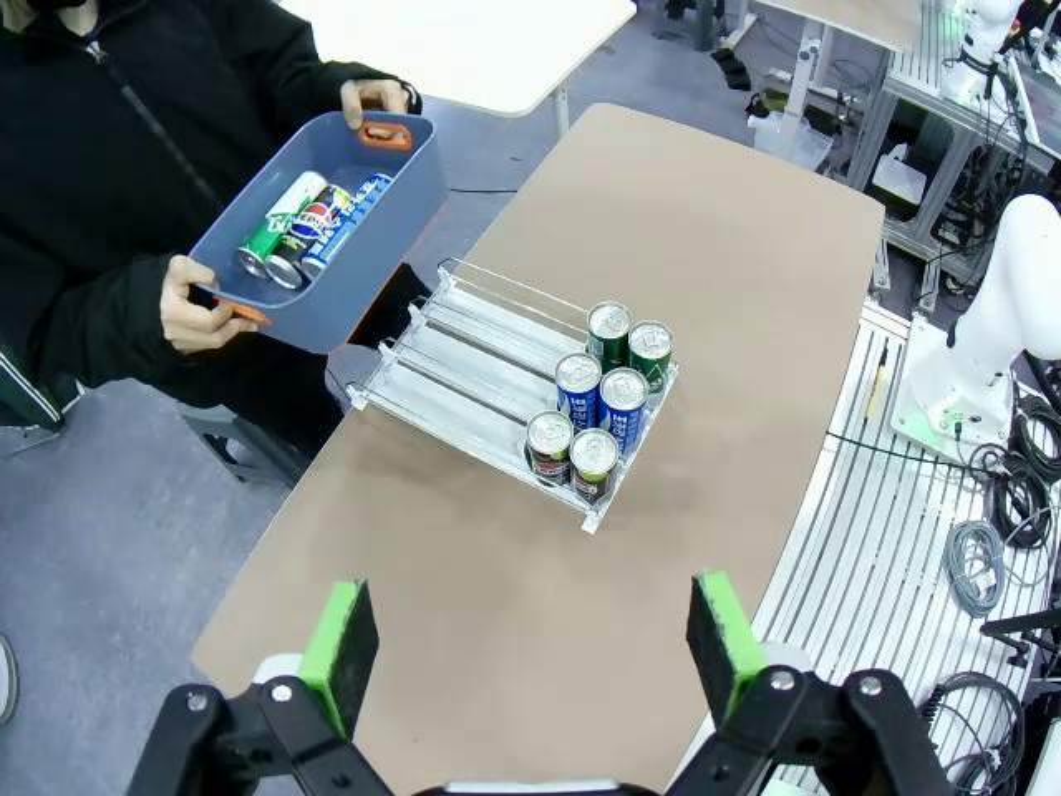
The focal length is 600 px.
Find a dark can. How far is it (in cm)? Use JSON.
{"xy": [594, 448], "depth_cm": 62.3}
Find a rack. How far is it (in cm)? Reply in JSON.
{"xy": [466, 373], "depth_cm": 81.7}
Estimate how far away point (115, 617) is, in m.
1.543
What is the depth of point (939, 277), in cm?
177.5
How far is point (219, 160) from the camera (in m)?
0.641
